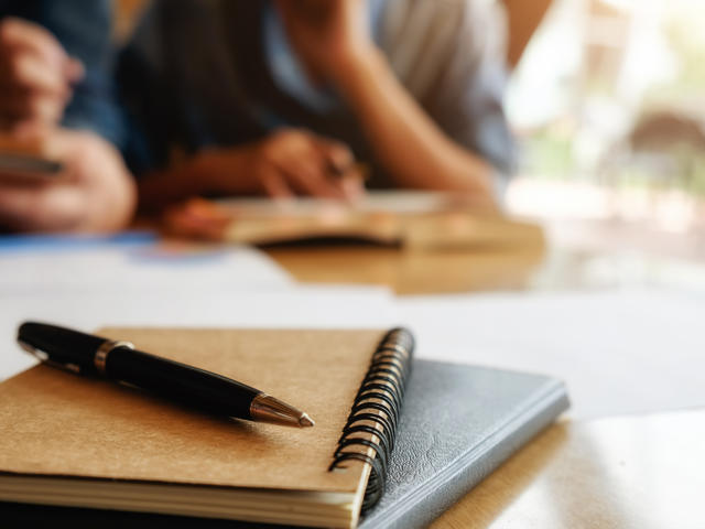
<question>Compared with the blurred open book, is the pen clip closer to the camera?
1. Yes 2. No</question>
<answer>1</answer>
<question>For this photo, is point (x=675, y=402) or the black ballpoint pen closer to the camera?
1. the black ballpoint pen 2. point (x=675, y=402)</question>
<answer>1</answer>
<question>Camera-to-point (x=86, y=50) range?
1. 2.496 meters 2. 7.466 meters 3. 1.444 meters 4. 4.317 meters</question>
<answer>3</answer>
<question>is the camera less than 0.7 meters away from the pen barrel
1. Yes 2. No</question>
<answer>1</answer>
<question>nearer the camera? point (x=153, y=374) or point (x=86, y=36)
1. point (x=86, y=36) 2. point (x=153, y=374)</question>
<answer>2</answer>
